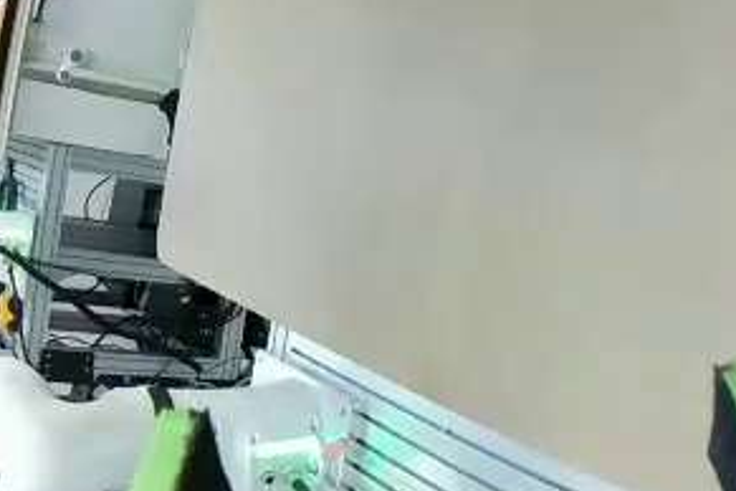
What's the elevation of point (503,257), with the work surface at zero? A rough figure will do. 0cm.
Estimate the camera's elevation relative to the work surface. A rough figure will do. 42cm.
